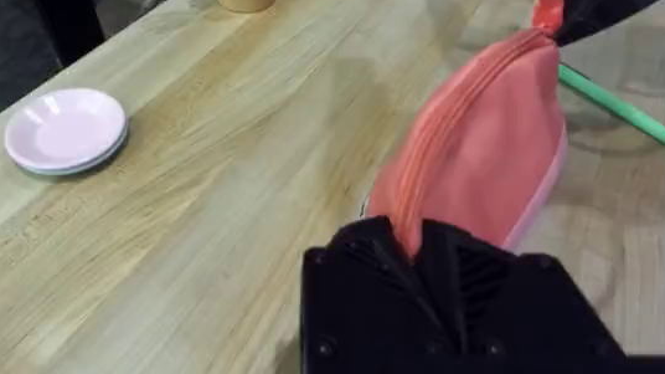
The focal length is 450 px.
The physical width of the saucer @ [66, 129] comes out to 3.2 in.
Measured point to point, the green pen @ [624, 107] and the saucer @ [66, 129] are 16.7 in apart.
